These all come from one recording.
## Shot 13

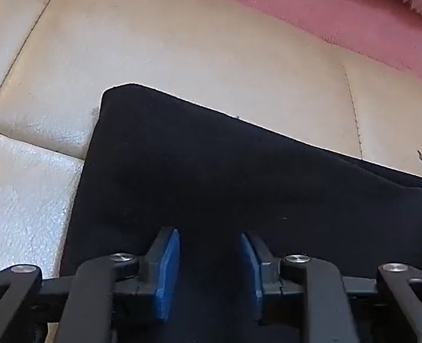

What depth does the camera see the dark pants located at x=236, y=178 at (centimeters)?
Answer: 18.4
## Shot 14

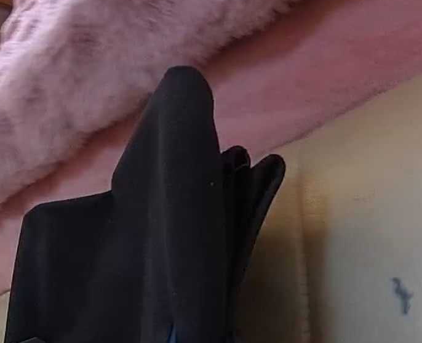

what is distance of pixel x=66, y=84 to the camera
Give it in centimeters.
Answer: 32.9
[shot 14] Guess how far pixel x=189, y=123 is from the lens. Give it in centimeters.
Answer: 14.6
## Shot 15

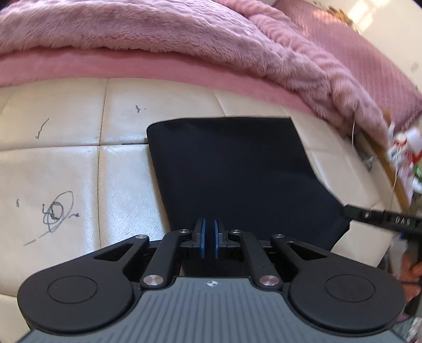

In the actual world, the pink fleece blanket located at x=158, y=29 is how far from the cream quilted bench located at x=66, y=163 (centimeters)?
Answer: 30.8
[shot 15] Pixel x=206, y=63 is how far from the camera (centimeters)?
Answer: 39.2
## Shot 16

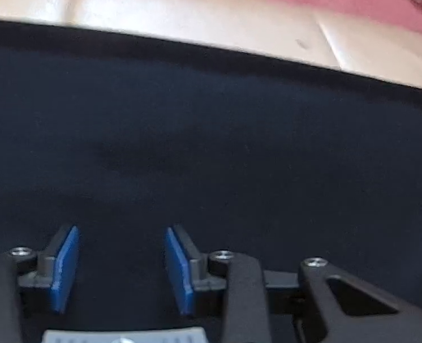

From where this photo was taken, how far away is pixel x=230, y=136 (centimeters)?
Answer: 19.8
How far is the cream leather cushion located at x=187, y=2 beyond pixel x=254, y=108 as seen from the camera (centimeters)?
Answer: 7.9
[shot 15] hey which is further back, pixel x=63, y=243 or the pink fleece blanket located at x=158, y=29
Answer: pink fleece blanket located at x=158, y=29
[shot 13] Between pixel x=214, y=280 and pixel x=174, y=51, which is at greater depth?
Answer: pixel x=174, y=51
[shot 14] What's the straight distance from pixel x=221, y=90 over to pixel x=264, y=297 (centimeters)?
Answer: 13.5
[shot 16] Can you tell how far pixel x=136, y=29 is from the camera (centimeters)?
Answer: 26.2
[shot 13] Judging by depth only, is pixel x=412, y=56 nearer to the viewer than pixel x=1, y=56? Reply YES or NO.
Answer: NO
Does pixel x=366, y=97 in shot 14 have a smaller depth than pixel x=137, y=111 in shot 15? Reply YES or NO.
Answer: YES
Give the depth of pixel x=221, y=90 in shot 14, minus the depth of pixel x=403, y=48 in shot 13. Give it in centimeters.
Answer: -4.5
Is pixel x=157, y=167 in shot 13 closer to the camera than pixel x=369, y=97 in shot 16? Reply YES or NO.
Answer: YES
